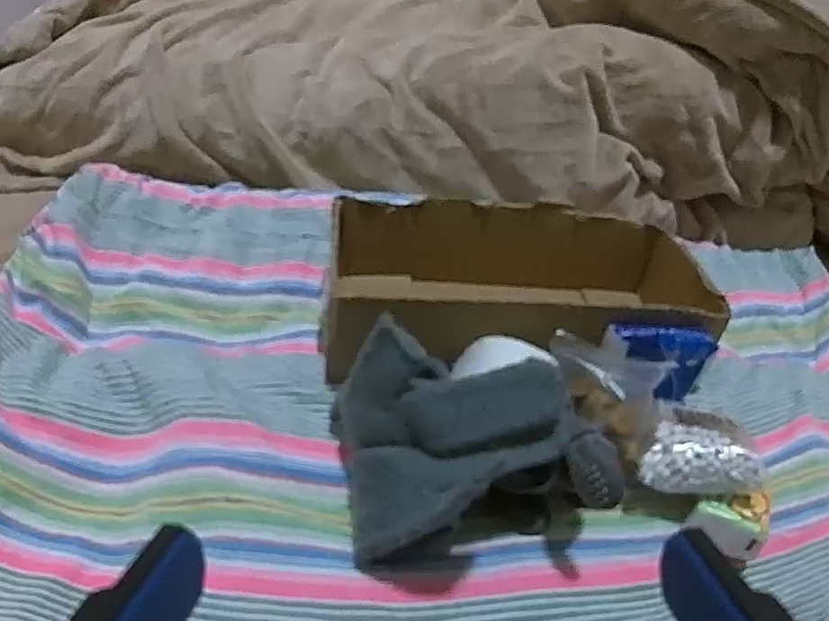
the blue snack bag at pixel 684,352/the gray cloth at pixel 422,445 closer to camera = The gray cloth
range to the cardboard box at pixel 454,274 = 41.3 centimeters
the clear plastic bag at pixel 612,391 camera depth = 29.4 centimeters
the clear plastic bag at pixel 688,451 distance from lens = 26.3 centimeters
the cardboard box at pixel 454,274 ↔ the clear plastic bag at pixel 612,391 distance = 16.8 centimeters
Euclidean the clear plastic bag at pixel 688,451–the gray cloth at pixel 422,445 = 14.1 centimeters
